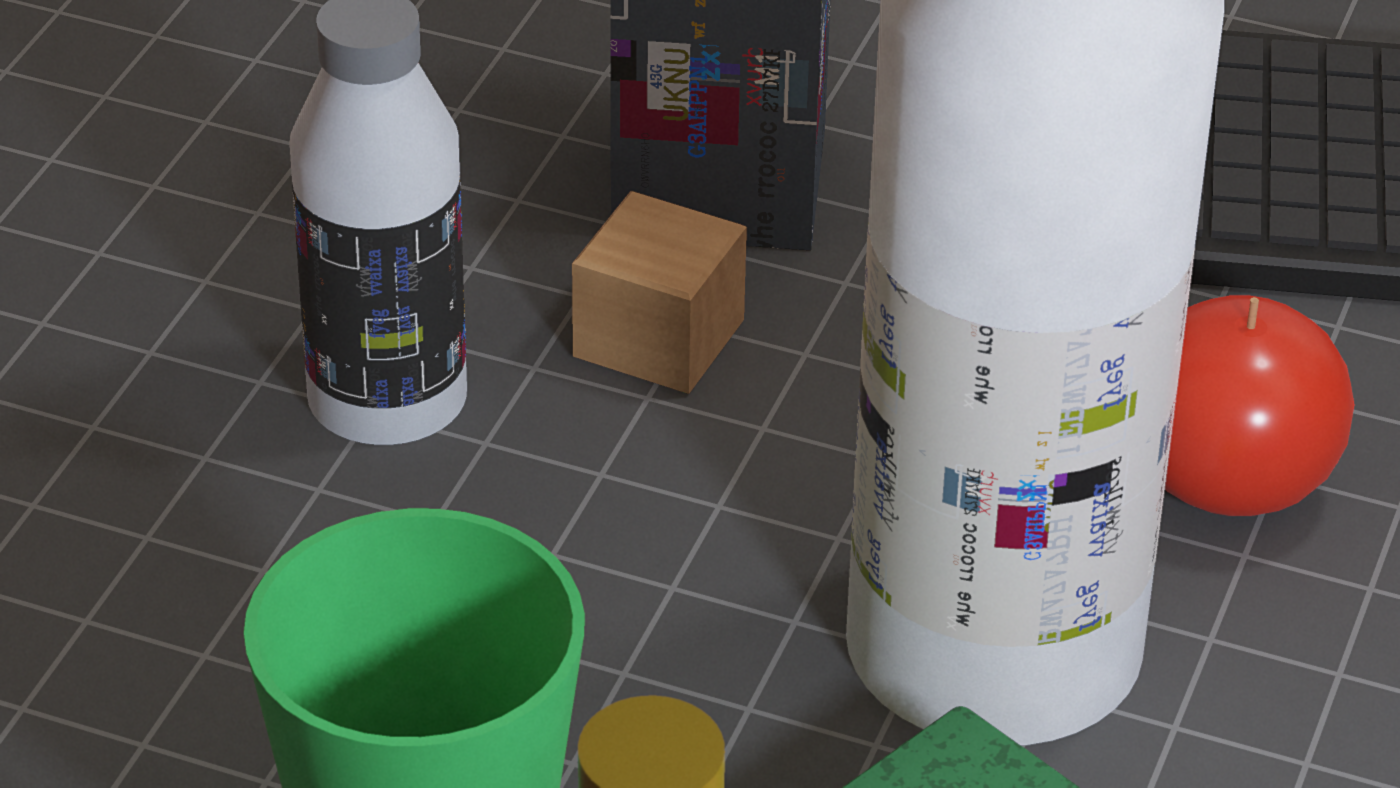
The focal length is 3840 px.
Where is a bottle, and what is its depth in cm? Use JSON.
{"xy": [378, 231], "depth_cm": 114.4}
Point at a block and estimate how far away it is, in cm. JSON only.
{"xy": [659, 291], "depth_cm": 119.6}
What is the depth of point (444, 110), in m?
1.15
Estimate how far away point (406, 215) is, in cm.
114.3
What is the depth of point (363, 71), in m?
1.12
